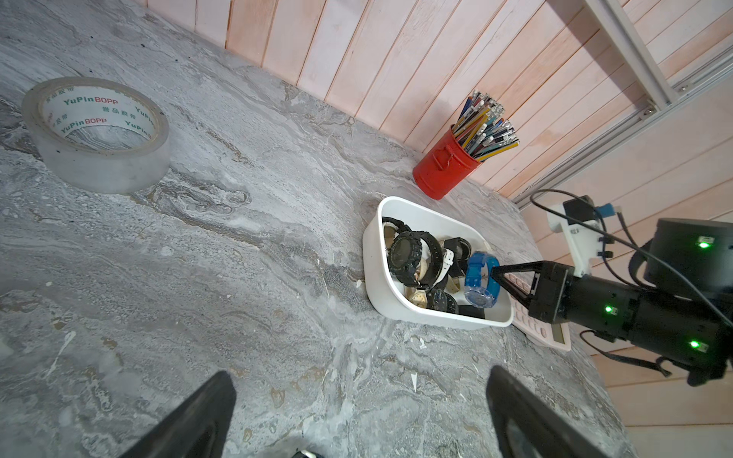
<question>distance the storage box at (401,307) and the spot at (457,350)
Measure in centimetres. Just the number.</question>
<answer>14.9</answer>
<question>Are the camera and the storage box at (401,307) separated by more than 70 cm? Return a boolean.</question>
<answer>false</answer>
<question>Camera-to-spot at (450,255) range in centimetres? Just the number.</question>
<answer>36.1</answer>
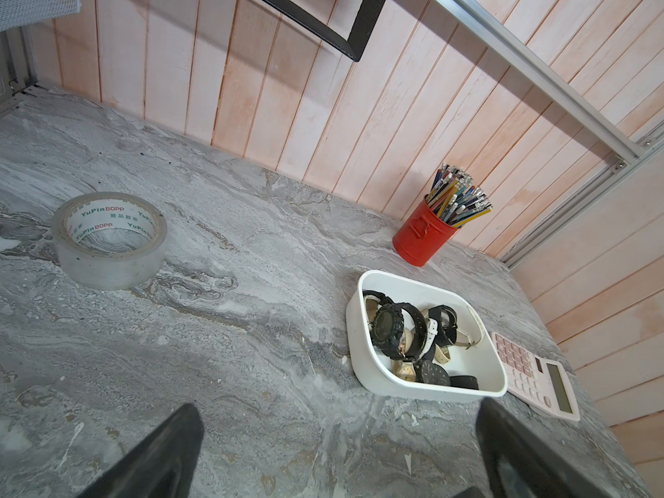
<question>distance the spot at (389,450) and the storage box at (378,370)
Measure in centimetres. Just the number.</question>
<answer>9.2</answer>
<question>Are the camera and the spot at (549,377) separated by more than 70 cm? Return a boolean.</question>
<answer>false</answer>
<question>Camera-to-storage box at (378,370) range in centimetres? Just the number.</question>
<answer>31.2</answer>
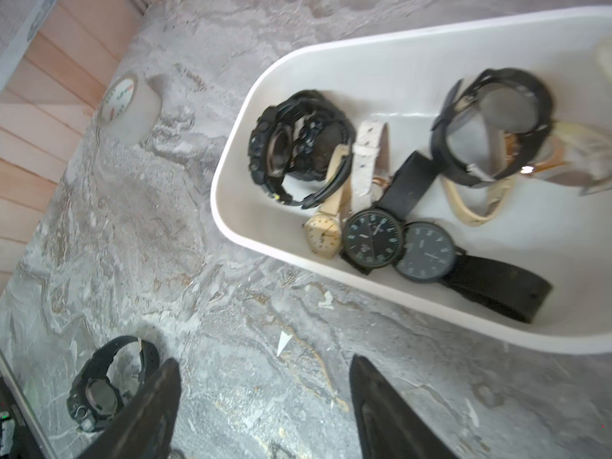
<question>distance the spot at (465,119) and the spot at (355,303)
Measure in centimetres. Just the number.</question>
<answer>14.8</answer>
<question>Are the camera and the spot at (301,147) separated by more than 9.4 cm? Return a boolean.</question>
<answer>true</answer>
<question>Camera-to-storage box at (393,51) range in centimetres? Just the number.</question>
<answer>19.7</answer>
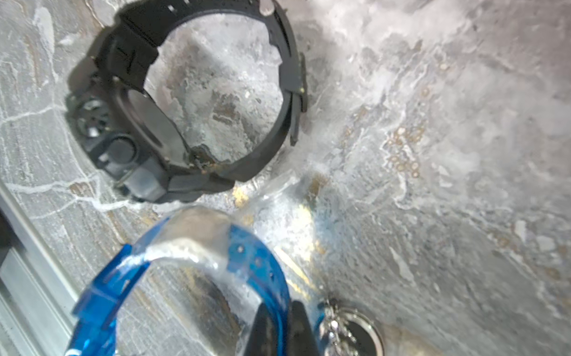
<question>distance the spot at (426,134) and the black watch at (125,127)
Measure in centimetres. Just the number.</question>
<answer>9.9</answer>
<question>Are the camera and the spot at (87,77) separated by more than 20 cm? Return a boolean.</question>
<answer>false</answer>
<question>Camera-to-black watch at (125,127) range in centimetres? Just the number.</question>
<answer>9.3</answer>
